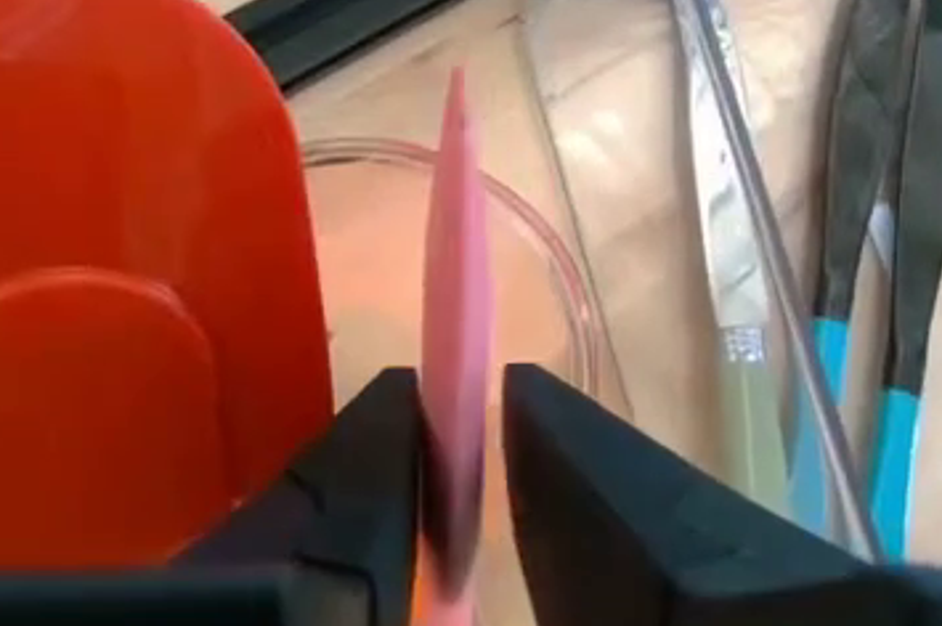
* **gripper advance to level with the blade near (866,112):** 0.154 meters.
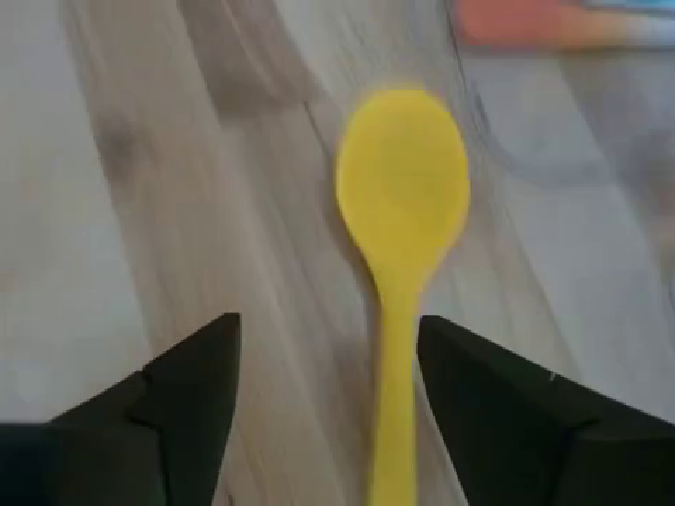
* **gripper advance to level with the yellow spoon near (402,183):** 0.045 meters.
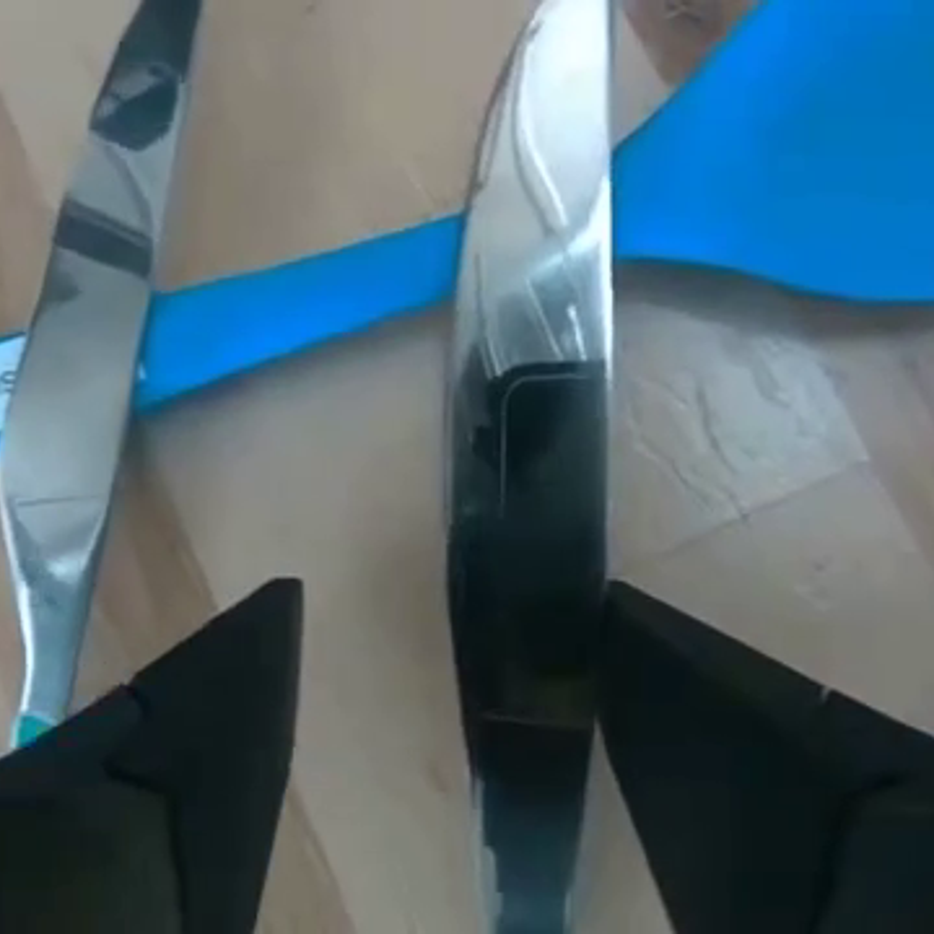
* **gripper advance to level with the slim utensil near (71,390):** 0.012 meters.
